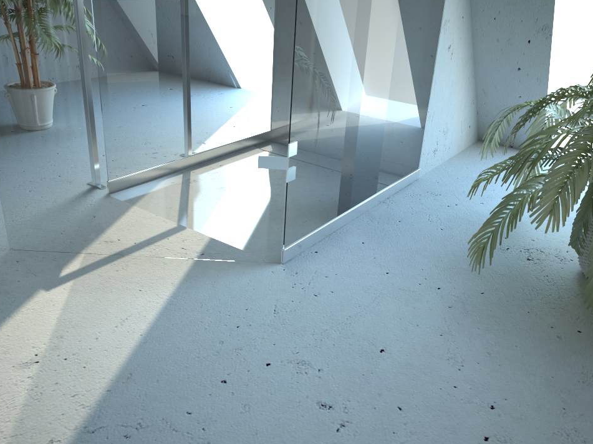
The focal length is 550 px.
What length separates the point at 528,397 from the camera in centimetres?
149

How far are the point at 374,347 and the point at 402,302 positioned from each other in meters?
0.28

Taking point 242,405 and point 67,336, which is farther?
point 67,336

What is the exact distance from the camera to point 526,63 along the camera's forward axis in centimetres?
301

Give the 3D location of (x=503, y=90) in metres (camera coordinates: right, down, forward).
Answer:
(1.23, -0.78, 3.27)

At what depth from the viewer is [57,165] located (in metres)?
1.91

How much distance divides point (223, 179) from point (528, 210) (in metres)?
1.01

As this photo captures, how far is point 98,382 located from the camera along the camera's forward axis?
57.2 inches

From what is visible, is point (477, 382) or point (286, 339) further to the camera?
point (286, 339)

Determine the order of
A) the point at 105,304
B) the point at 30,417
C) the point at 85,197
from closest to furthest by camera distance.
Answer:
the point at 30,417 → the point at 105,304 → the point at 85,197

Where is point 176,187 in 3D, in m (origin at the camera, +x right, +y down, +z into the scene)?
(-0.42, -0.12, 1.94)

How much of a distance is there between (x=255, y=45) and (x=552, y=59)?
6.47ft

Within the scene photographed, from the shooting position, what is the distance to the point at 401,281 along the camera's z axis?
200 centimetres

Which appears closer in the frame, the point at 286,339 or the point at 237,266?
the point at 286,339

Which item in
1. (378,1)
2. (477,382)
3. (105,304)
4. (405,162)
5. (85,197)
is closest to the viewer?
(477,382)

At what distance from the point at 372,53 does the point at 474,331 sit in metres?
1.13

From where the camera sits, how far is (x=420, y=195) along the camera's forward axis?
2.77 m

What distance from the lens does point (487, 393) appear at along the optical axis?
58.8 inches

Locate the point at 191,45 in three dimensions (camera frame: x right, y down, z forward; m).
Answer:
(-0.33, -0.56, 1.73)

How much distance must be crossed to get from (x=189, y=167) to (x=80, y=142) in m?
0.37

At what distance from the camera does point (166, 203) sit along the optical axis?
197 centimetres

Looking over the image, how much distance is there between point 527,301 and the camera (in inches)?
75.8

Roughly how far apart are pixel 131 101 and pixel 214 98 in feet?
0.89
